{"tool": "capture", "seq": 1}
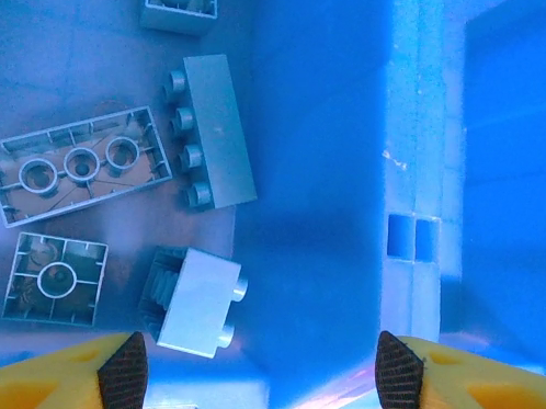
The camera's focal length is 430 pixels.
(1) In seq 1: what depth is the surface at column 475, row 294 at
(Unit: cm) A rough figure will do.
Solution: 25 cm
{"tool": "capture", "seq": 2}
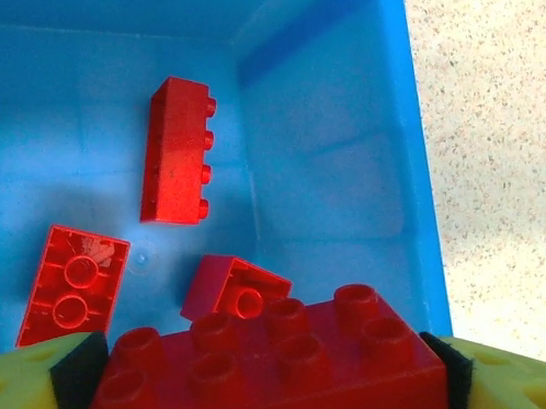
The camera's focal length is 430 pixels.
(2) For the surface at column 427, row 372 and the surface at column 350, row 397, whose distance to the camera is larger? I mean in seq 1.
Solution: The surface at column 350, row 397
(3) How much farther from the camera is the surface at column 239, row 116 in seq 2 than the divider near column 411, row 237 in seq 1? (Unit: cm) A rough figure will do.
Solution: 12 cm
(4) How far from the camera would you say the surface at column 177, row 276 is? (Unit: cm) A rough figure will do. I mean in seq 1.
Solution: 14 cm
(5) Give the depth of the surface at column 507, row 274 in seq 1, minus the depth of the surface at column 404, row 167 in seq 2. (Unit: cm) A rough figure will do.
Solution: 9 cm
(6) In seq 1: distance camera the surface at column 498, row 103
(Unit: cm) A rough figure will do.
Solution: 26 cm
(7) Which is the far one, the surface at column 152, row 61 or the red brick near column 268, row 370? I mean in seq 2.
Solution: The surface at column 152, row 61
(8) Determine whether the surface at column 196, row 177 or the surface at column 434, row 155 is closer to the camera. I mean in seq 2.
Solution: The surface at column 196, row 177
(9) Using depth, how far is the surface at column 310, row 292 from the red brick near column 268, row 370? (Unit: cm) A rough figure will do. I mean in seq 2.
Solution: 13 cm
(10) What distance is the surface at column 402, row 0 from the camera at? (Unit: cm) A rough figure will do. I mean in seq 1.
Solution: 12 cm
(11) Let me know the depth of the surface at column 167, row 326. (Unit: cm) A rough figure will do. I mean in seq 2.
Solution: 20 cm
